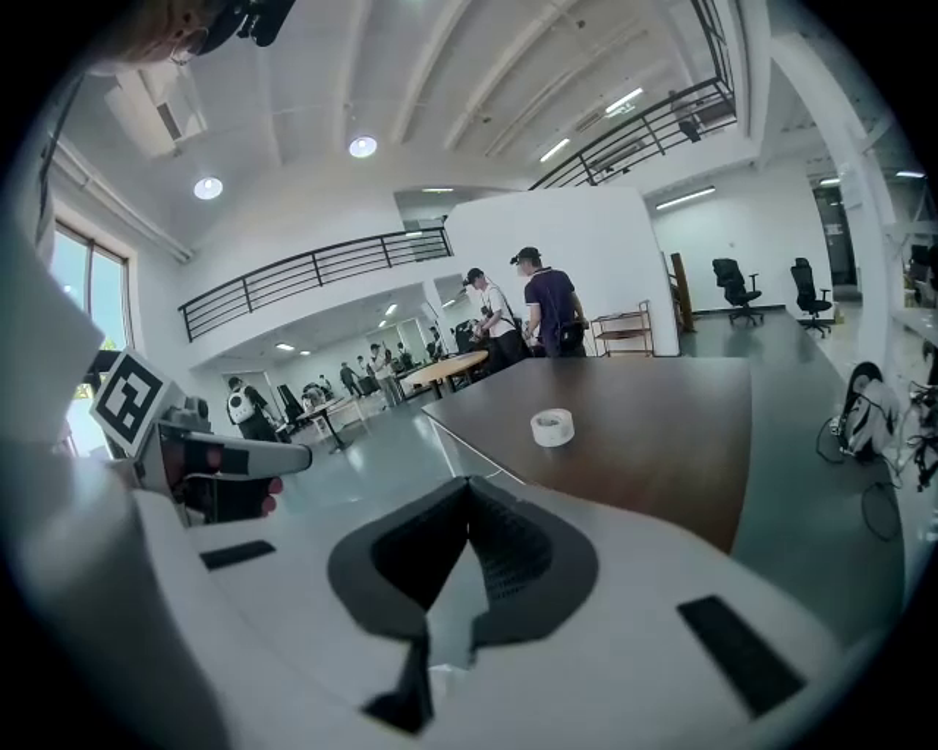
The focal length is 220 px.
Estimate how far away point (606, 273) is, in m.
2.495
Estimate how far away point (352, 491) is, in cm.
210.5
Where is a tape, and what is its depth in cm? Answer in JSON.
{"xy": [553, 428], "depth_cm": 53.6}
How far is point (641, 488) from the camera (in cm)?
31.6
